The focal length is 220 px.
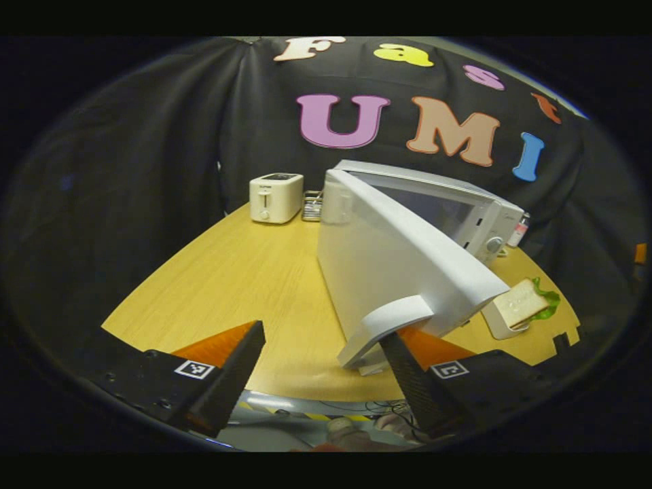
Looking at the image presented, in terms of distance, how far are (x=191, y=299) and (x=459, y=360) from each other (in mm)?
393

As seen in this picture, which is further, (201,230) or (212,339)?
(201,230)

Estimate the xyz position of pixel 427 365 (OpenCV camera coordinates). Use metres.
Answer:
(0.048, 0.064, 0.079)

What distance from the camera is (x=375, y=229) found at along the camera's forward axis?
0.20 meters

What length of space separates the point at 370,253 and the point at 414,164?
0.63m

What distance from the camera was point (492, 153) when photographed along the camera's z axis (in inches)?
22.58

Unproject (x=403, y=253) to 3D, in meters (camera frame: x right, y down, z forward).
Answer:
(0.059, 0.008, 0.156)

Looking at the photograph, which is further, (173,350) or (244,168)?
(244,168)

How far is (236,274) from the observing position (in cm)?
40.3

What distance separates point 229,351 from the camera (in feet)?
0.31

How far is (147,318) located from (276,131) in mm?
765

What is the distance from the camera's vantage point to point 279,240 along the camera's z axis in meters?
0.55

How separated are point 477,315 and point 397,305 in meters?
0.35

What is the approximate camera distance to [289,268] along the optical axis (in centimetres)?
44.2

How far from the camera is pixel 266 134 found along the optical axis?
694mm

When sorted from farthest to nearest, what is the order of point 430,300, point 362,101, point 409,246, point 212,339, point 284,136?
point 284,136
point 362,101
point 409,246
point 430,300
point 212,339

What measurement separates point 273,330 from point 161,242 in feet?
1.97

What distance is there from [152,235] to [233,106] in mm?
614

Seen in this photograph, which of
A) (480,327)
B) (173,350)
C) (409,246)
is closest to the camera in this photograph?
(409,246)

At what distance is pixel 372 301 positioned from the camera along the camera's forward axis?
206 millimetres

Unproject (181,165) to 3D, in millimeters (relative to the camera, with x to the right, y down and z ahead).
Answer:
(-499, -316, 585)

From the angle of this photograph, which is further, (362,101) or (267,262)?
(362,101)

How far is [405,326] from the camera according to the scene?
12.0cm
